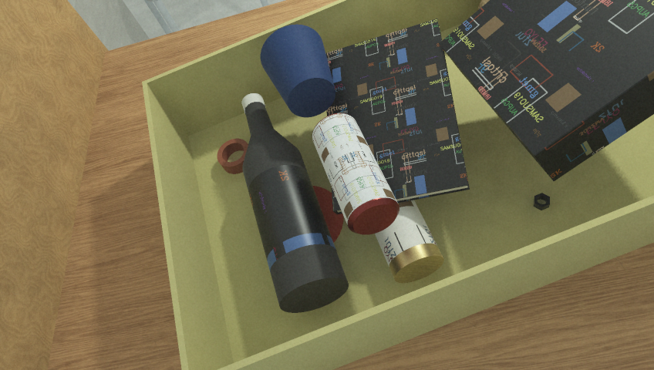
Query: Of point [298, 274] and point [360, 321], which has the smaller depth?
Result: point [360, 321]
Query: Figure out whether the cup at pixel [299, 69] or the can at pixel [355, 175] is nearer the camera.
Result: can
Query: Find the distance between the bottle at pixel [289, 217] and the camera. (Unit: millimeters)
Result: 521
